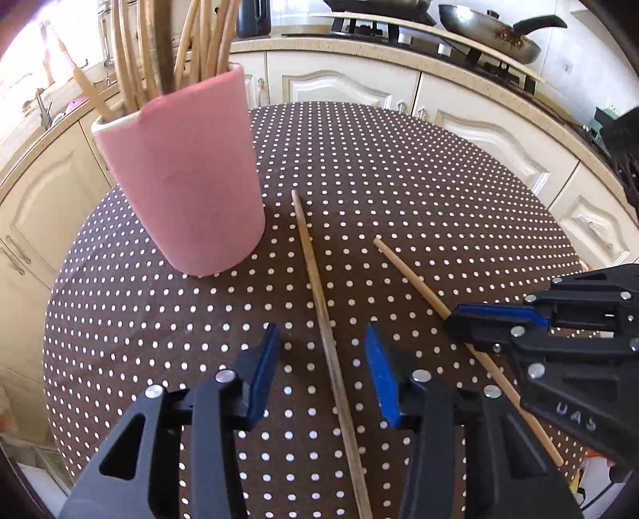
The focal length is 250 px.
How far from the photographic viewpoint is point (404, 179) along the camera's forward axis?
0.20 m

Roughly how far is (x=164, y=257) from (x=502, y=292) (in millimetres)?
249

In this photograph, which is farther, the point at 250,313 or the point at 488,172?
the point at 488,172

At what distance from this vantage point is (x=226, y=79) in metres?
0.07

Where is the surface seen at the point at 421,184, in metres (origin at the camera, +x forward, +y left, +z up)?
(0.204, -0.092, 0.076)

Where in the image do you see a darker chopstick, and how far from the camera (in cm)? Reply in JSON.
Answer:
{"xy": [316, 280], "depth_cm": 14.2}

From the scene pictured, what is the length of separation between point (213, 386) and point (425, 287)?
0.417ft

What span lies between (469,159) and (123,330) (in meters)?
0.38

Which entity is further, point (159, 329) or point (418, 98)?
point (418, 98)

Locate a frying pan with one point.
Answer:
(489,41)

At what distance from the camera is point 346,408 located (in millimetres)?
106

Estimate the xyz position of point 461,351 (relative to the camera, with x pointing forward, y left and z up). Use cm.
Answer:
(12.3, -8.3, -5.0)

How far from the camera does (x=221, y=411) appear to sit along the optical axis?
0.198 ft

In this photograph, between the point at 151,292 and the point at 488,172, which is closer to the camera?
the point at 151,292

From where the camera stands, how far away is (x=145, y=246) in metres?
0.16

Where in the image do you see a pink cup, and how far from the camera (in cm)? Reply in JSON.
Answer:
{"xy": [180, 180], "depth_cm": 8.7}

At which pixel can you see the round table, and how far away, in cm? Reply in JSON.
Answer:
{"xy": [439, 180], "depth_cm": 21.0}

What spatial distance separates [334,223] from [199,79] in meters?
0.13

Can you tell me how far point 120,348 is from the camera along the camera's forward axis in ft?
0.37

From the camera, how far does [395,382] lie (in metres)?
0.07

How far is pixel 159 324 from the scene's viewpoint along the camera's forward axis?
0.13 metres

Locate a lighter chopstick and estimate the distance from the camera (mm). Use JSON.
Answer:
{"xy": [411, 280], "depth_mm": 148}
